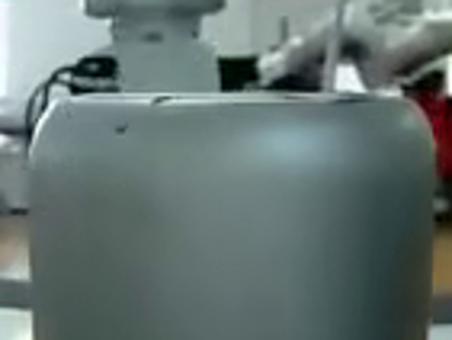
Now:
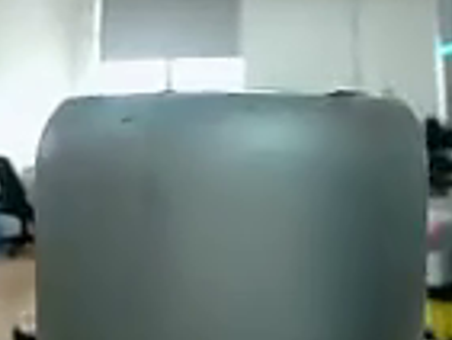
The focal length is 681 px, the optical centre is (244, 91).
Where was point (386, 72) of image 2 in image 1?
hidden
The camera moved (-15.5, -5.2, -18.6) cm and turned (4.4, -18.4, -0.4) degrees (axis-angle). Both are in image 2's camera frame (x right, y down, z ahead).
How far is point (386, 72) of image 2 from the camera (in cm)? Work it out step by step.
Same point in image 1: hidden, so can't triangulate
Estimated depth ≈ 530.8 cm
